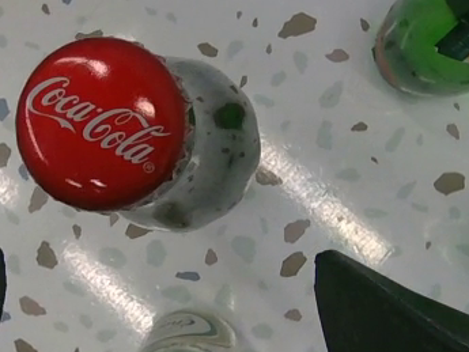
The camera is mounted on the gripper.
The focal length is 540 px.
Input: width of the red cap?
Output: 26 mm
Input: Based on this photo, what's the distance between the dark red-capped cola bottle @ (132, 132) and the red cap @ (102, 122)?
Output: 5 mm
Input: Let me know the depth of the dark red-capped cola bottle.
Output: 79 mm
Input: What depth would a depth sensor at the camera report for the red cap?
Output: 79 mm
